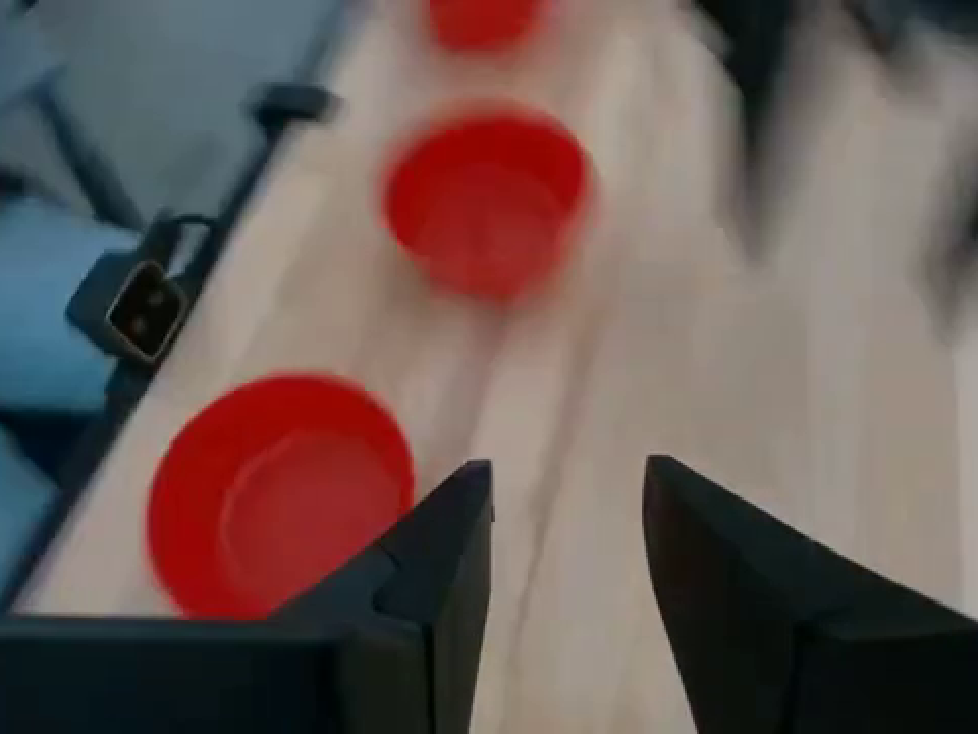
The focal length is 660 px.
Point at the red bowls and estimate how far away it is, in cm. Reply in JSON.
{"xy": [278, 490], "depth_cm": 32.7}
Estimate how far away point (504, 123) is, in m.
0.38
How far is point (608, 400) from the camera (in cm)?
34.6
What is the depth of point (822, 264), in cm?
38.3
